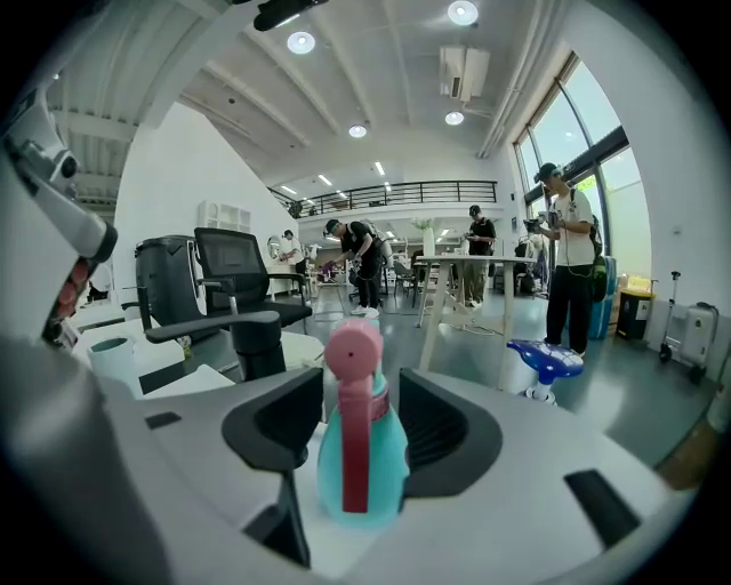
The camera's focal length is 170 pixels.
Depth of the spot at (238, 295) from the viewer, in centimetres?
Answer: around 93.3 cm
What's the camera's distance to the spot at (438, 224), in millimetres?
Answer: around 5396 mm
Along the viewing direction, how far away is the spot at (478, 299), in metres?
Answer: around 2.638 m
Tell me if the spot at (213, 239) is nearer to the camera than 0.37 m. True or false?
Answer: false
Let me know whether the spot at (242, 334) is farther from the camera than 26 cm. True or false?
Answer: false
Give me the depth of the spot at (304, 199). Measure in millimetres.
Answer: around 6199 mm
